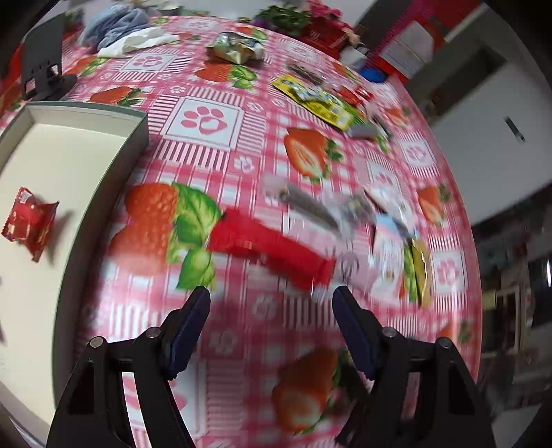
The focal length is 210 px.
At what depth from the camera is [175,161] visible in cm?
16.0

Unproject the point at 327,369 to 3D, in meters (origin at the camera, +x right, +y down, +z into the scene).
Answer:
(0.048, 0.114, 0.150)

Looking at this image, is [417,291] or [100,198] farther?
[417,291]

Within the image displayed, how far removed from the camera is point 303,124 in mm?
239

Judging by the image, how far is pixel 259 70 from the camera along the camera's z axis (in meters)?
0.259

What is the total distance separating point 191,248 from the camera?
5.67 inches

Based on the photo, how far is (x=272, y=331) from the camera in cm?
14.6

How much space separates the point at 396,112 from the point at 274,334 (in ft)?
1.763

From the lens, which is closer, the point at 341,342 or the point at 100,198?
the point at 100,198

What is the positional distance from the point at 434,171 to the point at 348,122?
0.678 feet

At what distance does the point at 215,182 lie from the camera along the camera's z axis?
0.168 meters

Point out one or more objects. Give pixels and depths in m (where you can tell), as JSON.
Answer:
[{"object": "small red packet", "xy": [27, 222]}, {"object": "red snack packet", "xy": [269, 251], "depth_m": 0.142}, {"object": "foil bag", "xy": [234, 48]}, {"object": "grey box", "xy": [137, 137], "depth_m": 0.128}, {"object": "black stand", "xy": [41, 62]}]

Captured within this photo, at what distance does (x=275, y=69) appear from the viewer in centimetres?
27.6

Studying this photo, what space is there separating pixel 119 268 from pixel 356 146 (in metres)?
0.314

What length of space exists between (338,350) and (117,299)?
0.179 m

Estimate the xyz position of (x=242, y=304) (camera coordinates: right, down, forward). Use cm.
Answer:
(-2.1, 4.9, 14.5)

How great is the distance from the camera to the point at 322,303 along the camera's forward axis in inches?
6.64

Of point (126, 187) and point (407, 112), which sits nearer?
point (126, 187)
